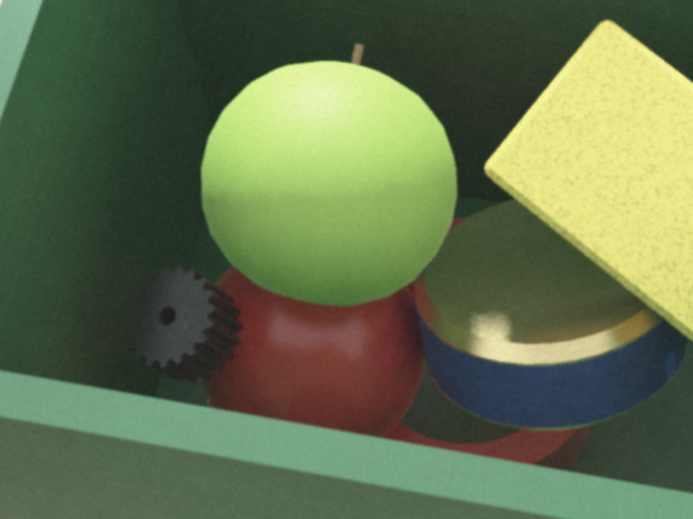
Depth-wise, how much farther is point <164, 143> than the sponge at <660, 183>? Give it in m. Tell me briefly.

I'd say 0.121 metres.

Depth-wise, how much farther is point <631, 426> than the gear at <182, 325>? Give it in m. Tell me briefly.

I'd say 0.116 metres.

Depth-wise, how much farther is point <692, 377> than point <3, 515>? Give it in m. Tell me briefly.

I'd say 0.122 metres.

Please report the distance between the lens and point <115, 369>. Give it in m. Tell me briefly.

Point <115, 369> sits about 0.512 metres away.

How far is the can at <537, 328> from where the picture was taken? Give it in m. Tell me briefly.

Depth: 0.431 metres.

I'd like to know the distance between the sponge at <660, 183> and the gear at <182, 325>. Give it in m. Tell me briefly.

It's about 0.147 metres.

